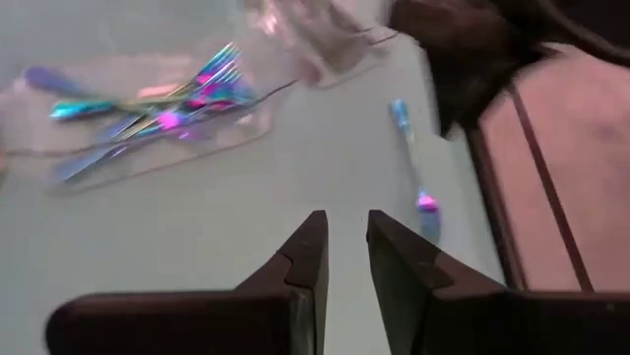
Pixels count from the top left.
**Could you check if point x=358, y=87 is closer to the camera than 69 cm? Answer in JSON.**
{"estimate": true}

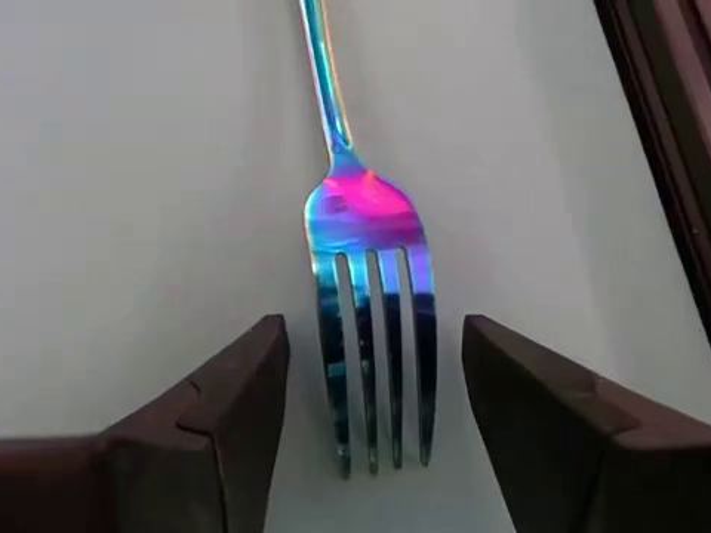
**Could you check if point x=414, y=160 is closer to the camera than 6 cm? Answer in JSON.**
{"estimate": false}

